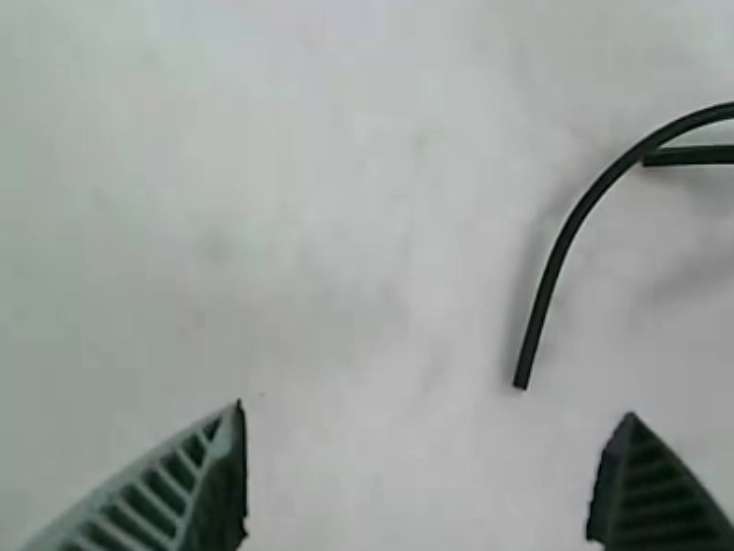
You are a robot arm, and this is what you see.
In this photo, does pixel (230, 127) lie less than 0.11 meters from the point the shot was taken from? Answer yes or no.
No.
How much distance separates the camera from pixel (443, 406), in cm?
18.1 centimeters.
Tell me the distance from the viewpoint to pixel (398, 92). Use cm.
19.9 centimeters.
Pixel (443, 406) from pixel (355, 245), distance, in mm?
40 millimeters.
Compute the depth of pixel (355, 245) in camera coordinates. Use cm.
19.0 centimeters.
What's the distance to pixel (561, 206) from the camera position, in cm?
19.2 centimeters.
